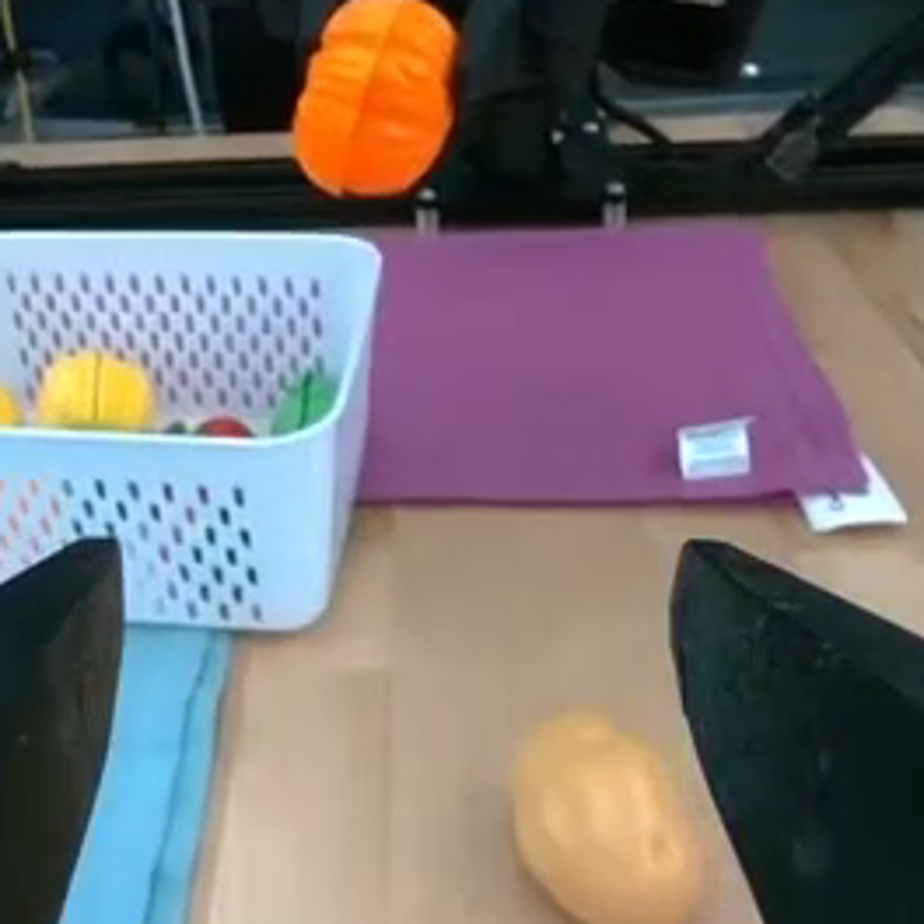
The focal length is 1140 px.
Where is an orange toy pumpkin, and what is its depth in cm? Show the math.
Pixel: (372, 124)
Edge pixels: (304, 88), (451, 100)
Apparent size = √((451 - 304)² + (100 - 88)²) = 147 px
Real size ≈ 3.6 cm
Distance = focal length · real size / apparent size = 1140 · 3.6 / 147 = 27.9 cm
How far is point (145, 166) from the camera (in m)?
0.74
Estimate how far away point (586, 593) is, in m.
0.39
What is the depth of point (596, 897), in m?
0.27
